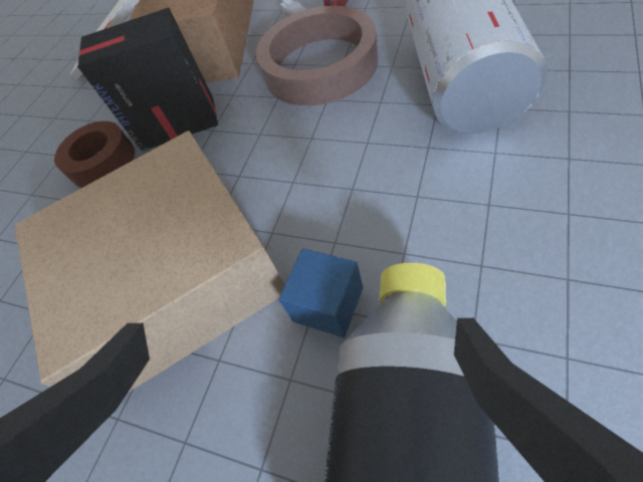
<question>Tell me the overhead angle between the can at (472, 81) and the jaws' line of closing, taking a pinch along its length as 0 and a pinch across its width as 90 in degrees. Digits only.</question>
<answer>88</answer>
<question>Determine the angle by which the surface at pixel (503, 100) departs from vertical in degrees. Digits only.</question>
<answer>0</answer>
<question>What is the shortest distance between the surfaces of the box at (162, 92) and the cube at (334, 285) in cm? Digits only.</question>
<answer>16</answer>
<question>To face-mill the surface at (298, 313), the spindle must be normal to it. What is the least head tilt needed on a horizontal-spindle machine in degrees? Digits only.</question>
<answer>0</answer>
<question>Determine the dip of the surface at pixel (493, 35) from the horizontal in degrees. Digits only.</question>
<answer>0</answer>
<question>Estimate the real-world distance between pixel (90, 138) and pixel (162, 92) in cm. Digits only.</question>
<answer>8</answer>
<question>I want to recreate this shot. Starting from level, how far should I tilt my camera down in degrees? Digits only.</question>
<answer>56</answer>
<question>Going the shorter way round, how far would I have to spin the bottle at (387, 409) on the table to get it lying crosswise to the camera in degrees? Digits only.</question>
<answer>83</answer>
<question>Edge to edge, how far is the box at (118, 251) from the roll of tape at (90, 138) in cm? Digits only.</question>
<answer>6</answer>
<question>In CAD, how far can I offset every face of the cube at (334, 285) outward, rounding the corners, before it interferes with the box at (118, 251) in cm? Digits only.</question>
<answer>1</answer>
